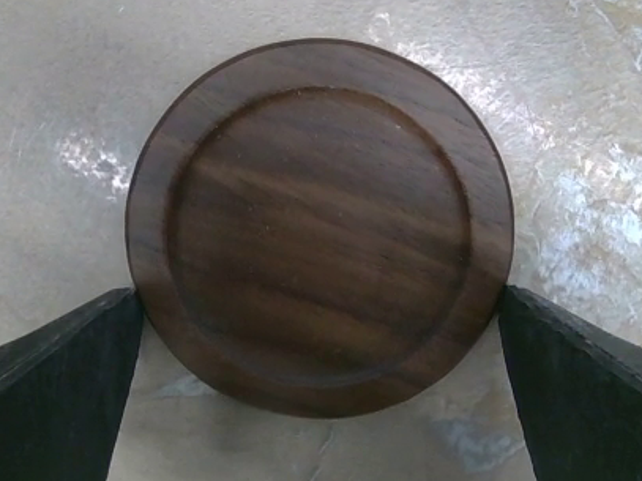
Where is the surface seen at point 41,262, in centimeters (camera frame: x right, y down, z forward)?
(-6.9, 0.5, 15.2)

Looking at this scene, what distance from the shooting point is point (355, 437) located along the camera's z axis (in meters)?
0.160

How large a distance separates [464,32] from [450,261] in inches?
2.07

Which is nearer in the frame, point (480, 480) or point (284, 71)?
point (284, 71)

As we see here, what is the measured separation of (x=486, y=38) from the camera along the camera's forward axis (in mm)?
140

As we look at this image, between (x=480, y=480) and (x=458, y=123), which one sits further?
(x=480, y=480)

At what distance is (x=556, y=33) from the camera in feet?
0.458

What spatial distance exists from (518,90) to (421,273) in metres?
0.048

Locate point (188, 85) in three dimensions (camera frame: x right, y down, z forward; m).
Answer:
(-0.031, -0.036, 0.143)

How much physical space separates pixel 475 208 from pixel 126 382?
88 millimetres

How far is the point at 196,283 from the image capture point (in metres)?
0.148

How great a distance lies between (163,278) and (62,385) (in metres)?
0.045

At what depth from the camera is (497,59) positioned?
5.54 inches

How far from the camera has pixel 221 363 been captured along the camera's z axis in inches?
5.87

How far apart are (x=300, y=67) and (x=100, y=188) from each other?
5.6 centimetres

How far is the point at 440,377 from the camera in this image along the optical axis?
0.486 feet

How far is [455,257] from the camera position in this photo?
14.5 centimetres

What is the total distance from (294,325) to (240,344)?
1.4 centimetres

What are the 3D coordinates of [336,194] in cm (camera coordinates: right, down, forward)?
(0.4, -1.1, 14.5)

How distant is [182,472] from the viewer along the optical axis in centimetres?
16.3
